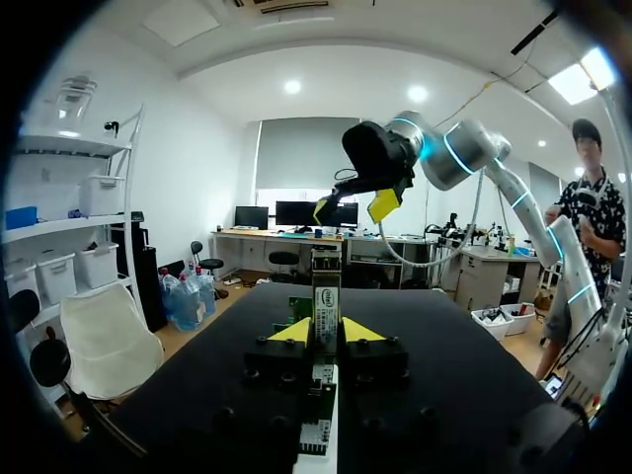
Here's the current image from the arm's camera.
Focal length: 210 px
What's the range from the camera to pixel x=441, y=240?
227.5 centimetres.
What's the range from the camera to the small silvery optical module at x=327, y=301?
10.8 centimetres.
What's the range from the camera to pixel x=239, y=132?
293.0 centimetres.
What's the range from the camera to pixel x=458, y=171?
34.2 centimetres.
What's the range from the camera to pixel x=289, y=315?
51.0 centimetres.
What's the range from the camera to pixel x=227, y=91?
192.6 centimetres.
